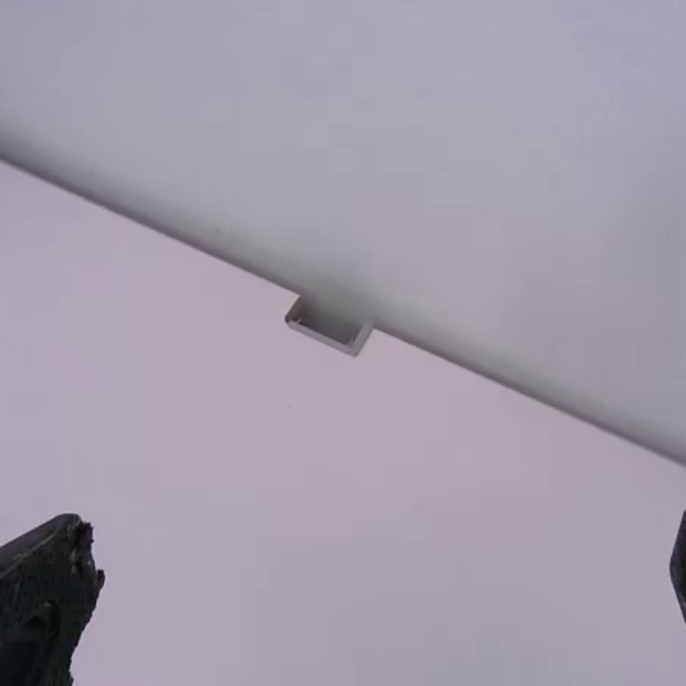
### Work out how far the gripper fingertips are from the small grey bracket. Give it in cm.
39.5 cm

